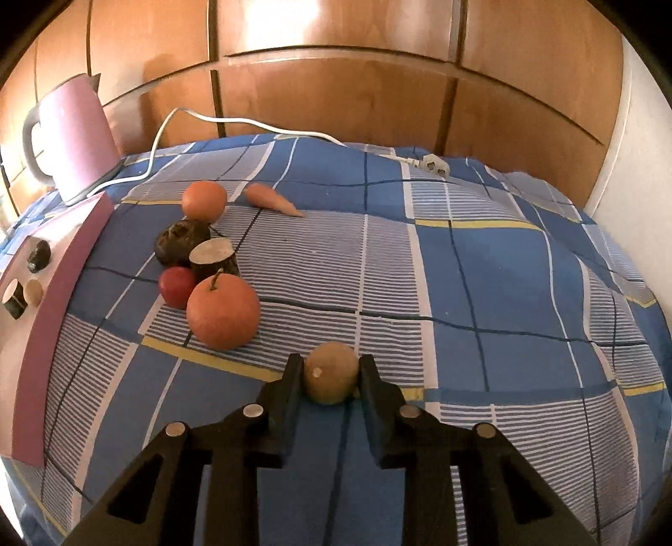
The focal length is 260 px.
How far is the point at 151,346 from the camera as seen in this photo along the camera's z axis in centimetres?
12.1

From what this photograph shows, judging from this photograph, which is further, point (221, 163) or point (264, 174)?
point (221, 163)

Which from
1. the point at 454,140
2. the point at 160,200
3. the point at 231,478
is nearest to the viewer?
the point at 231,478

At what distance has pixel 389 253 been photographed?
0.593 ft

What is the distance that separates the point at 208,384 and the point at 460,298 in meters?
0.158

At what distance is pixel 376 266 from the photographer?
172 millimetres

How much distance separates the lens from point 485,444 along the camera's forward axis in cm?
5.5

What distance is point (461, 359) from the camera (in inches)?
4.95

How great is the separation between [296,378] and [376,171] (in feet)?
0.709

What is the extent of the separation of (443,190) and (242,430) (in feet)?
0.772

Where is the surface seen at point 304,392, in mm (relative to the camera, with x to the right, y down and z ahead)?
(-12, 46, 112)

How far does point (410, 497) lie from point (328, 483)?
0.182 feet

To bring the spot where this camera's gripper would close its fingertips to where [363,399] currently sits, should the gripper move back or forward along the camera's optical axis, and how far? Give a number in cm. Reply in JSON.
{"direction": "back", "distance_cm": 3.4}

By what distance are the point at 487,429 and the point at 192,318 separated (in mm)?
125

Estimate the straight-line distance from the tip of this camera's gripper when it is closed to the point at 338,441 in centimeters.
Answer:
4.2

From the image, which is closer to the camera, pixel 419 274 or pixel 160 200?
pixel 419 274

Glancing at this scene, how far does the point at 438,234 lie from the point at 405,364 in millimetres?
126

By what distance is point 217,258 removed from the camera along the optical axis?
0.459ft

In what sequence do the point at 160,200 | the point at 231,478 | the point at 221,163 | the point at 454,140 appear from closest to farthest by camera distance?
the point at 231,478
the point at 160,200
the point at 221,163
the point at 454,140

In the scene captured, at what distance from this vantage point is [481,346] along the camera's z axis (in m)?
0.132

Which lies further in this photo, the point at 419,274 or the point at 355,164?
the point at 355,164

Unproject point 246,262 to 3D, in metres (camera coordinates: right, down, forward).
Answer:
(-0.058, -0.021, 0.171)

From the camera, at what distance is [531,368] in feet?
0.394

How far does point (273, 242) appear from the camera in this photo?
0.607 ft

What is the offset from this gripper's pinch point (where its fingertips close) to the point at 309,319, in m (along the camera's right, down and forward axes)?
(-0.013, -0.022, 0.012)

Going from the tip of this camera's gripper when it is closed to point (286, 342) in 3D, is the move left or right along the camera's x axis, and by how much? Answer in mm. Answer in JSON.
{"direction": "left", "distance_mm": 24}

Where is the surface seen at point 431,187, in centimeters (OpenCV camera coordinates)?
(9.3, -9.7, 21.2)
